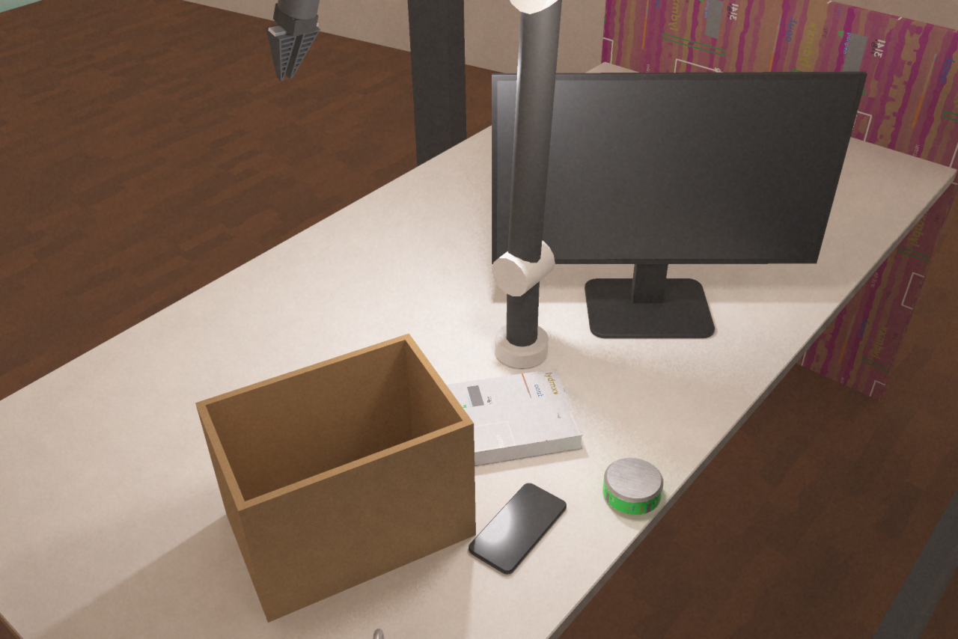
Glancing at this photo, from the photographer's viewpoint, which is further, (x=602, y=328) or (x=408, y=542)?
(x=602, y=328)

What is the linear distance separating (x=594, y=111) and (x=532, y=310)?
331mm

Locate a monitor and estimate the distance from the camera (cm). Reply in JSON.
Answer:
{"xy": [679, 181], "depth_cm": 151.2}

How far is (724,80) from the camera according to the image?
1402 mm

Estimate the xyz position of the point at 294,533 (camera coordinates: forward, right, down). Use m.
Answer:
(1.111, -0.222, 0.257)

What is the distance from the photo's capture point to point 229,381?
1.542 m

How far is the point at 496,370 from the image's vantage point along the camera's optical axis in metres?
1.558

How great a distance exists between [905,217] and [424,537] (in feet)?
4.200

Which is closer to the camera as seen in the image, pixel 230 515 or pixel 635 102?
pixel 230 515

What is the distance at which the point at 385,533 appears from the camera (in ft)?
3.915

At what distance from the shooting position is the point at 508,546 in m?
1.263

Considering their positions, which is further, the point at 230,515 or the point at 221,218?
the point at 221,218

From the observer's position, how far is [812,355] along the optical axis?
257.9 centimetres

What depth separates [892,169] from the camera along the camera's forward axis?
207.4 cm

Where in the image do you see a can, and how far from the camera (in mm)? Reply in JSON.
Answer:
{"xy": [632, 485], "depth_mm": 1311}

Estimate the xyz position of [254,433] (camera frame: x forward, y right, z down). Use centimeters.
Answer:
(124.9, -30.3, 15.4)

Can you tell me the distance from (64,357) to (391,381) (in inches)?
68.53

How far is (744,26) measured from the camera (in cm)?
223.5

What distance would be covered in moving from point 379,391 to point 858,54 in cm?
144.9
